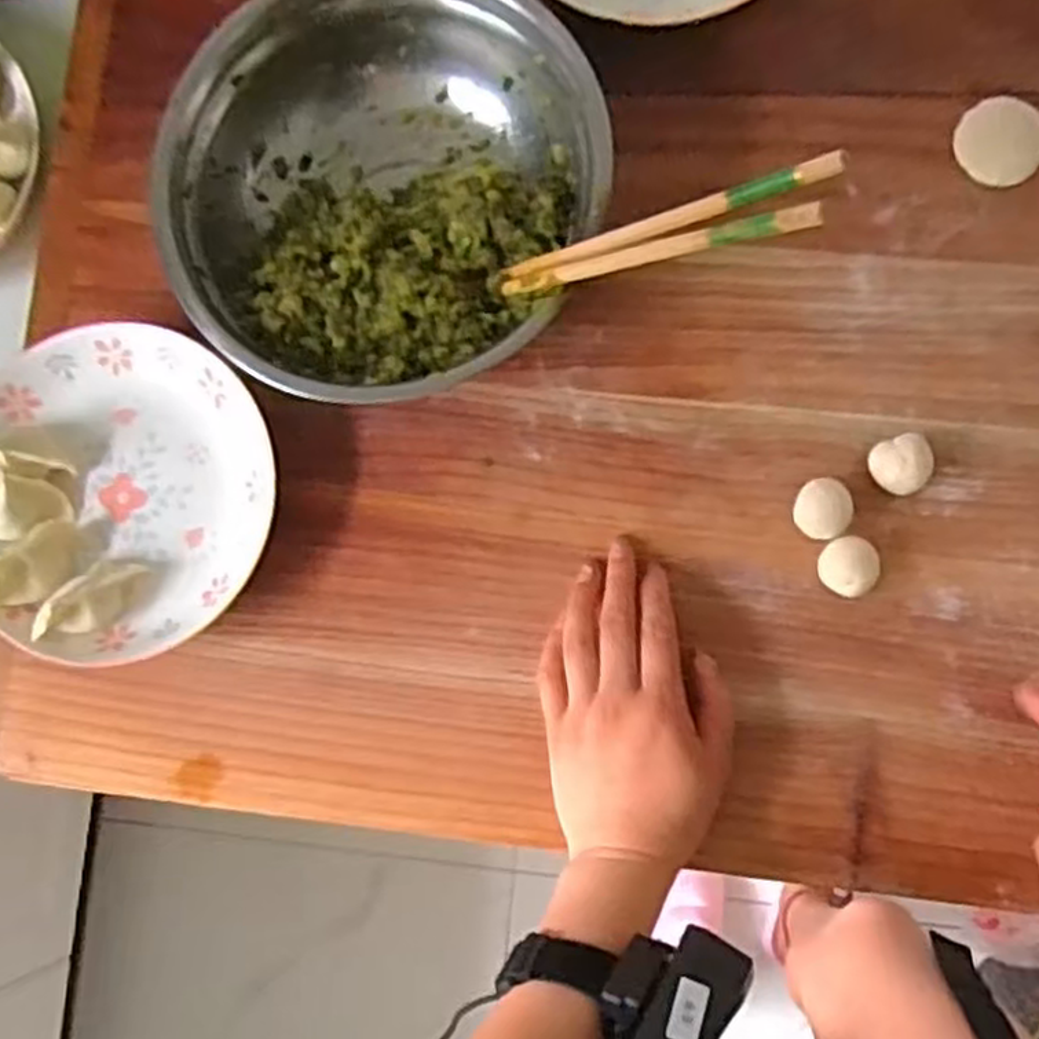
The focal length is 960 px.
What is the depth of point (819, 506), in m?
0.477
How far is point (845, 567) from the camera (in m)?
0.470
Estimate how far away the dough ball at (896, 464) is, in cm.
47.9
